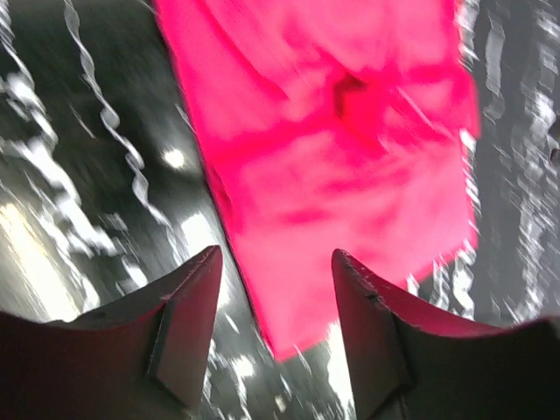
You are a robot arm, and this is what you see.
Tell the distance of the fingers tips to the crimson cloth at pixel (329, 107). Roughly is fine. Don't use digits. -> One hundred seventeen millimetres
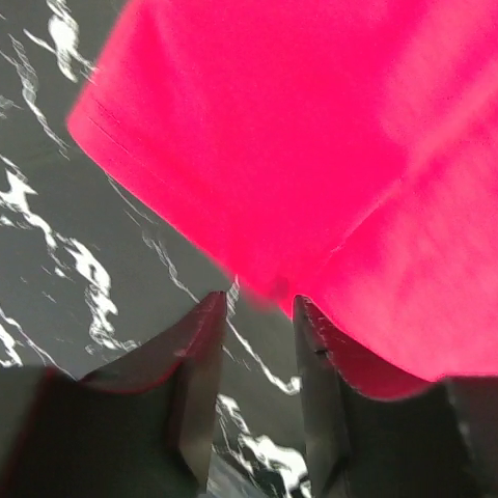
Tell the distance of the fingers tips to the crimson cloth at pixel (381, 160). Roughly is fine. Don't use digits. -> Sixty-seven millimetres
